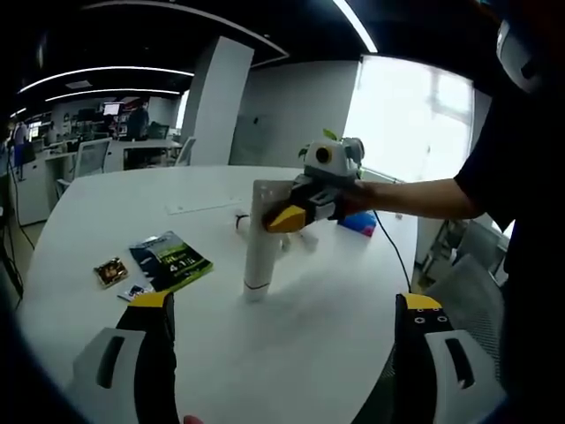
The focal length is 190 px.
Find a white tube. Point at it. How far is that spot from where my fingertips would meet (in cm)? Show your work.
Where the fingertips would meet: pixel (282, 283), depth: about 12.4 cm
White tube: pixel (263, 245), depth: about 22.4 cm
Forward = object depth - fingertip depth = 22.4 - 12.4 = 10.0 cm
Right of the fingertips: about -2.5 cm
Down from the fingertips: about -1.0 cm
Straight-line distance = sqrt(forward^2 + right^2 + down^2) = sqrt(10.0^2 + (-2.5)^2 + (-1.0)^2) = 10.4 cm
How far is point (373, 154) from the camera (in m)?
2.242
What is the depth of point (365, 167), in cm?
234.8
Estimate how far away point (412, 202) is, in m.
0.275
